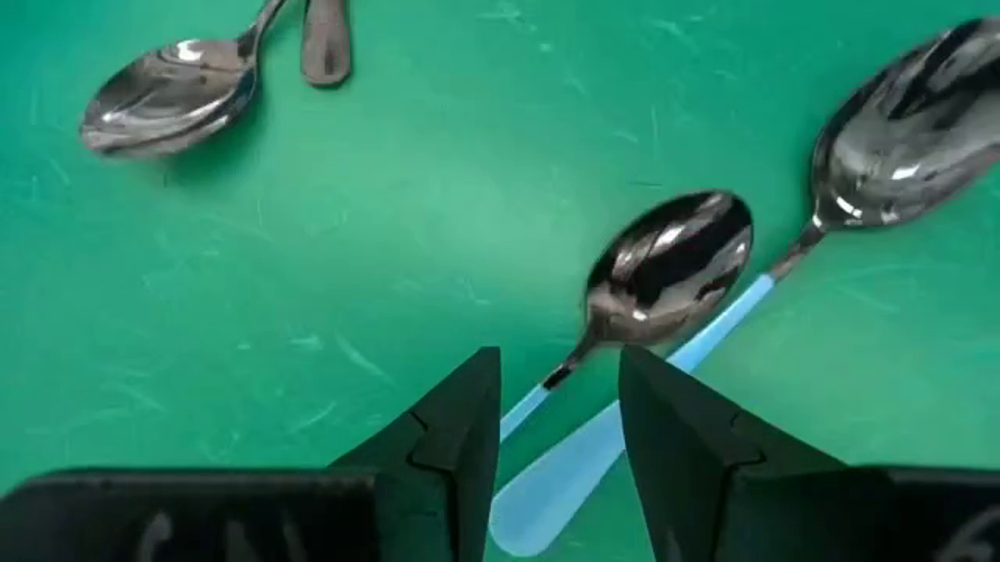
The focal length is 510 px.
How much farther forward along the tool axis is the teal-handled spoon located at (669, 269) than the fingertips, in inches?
1.8
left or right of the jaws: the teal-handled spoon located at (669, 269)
right
